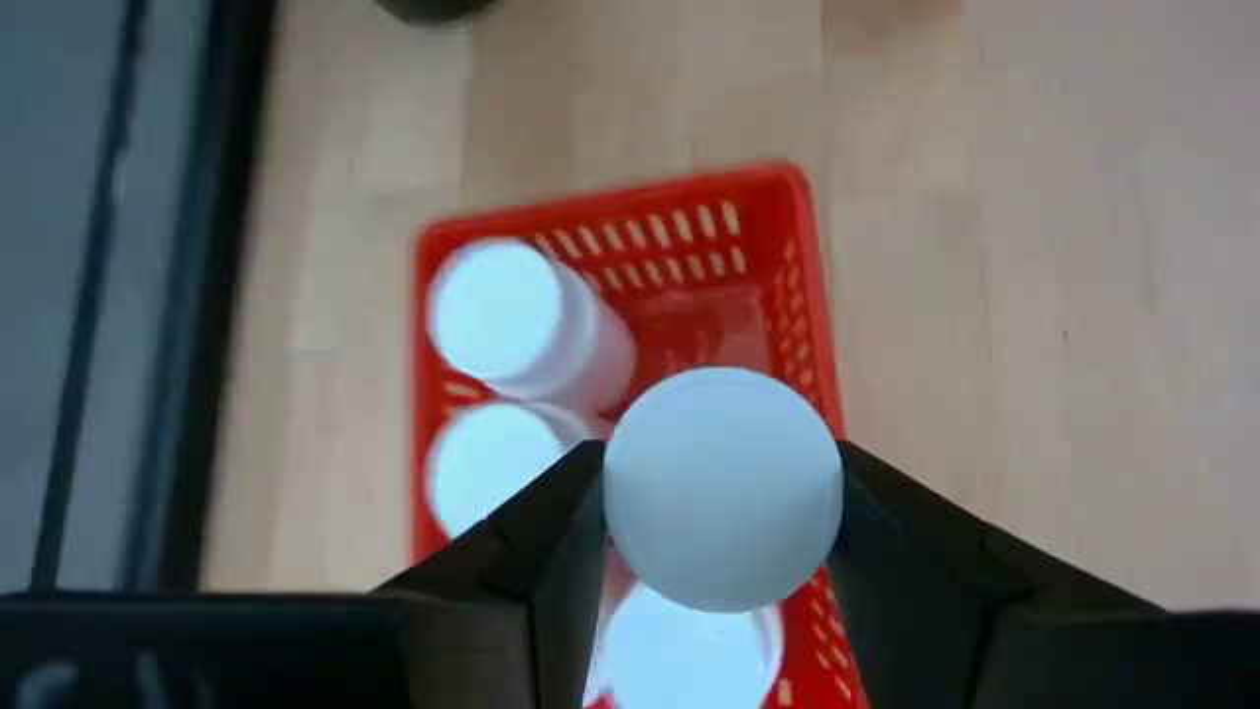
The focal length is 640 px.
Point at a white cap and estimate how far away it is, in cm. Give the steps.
Pixel: (723, 475)
Edge pixels: (722, 369), (722, 609)
Apparent size = 609 − 369 = 240 px
Real size ≈ 3.5 cm
Distance = focal length × real size ÷ apparent size = 640 × 3.5 ÷ 240 = 9.3 cm
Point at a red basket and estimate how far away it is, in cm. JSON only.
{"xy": [693, 249], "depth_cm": 19.5}
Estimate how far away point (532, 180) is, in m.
0.242
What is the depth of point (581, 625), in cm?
8.5
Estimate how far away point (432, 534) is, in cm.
16.2
